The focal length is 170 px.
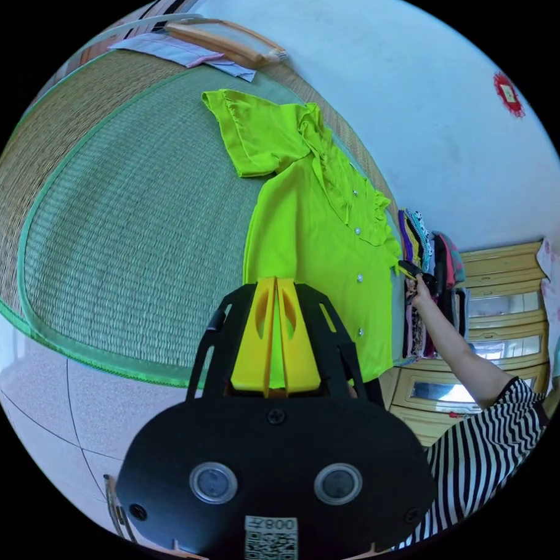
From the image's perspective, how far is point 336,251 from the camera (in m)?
0.369

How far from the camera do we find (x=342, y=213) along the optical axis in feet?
1.346

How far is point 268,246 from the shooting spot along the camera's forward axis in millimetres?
239

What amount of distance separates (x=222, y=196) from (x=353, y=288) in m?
0.341

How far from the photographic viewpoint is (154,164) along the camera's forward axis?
150 mm

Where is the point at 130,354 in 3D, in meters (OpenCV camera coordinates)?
(-0.142, 0.070, 0.118)

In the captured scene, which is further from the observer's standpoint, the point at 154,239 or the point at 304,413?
the point at 154,239

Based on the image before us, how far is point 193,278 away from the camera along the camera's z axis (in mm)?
175

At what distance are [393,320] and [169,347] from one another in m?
0.792

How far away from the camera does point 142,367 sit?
0.402 feet

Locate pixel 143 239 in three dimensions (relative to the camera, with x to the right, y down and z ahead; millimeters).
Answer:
(-140, -42, 143)

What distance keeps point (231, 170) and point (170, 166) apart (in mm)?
89

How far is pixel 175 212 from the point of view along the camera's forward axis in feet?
0.552

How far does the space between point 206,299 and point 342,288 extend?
284 millimetres

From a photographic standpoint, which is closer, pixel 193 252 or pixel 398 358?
pixel 193 252

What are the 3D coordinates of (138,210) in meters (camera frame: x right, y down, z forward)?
(-0.151, -0.076, 0.140)

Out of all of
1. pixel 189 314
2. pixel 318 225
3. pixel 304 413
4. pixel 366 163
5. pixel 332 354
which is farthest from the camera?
pixel 366 163

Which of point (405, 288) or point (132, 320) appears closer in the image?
point (132, 320)

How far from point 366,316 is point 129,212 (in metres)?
0.518

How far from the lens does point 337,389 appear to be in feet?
0.187

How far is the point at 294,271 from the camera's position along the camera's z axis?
0.247 metres

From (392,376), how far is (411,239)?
1432mm

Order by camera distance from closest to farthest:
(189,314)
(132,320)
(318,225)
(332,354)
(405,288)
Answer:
(332,354) → (132,320) → (189,314) → (318,225) → (405,288)
